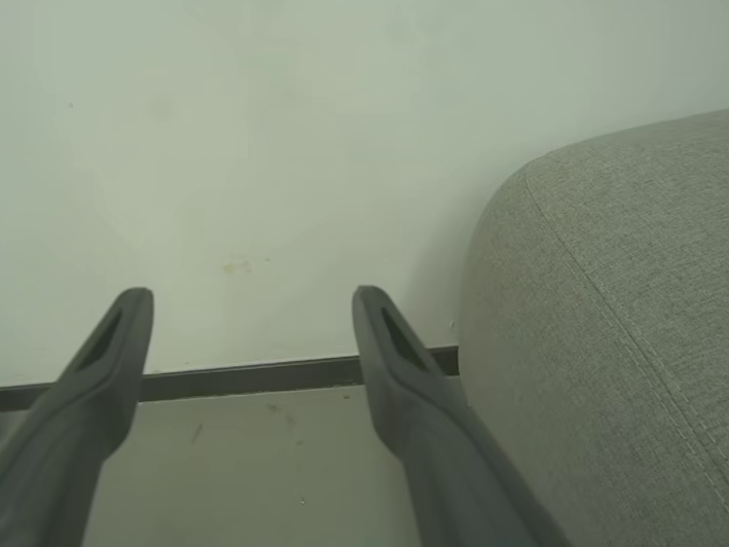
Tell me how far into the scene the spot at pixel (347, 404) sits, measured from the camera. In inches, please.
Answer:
around 25.7 inches
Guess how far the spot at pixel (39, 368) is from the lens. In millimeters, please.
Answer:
around 654 millimeters
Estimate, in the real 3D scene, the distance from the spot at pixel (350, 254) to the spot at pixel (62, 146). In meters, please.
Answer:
around 0.319 meters
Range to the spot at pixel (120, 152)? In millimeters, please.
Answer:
around 476 millimeters
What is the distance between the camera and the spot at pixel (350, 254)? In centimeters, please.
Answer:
around 56.1 centimeters
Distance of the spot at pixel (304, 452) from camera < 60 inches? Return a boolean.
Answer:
true
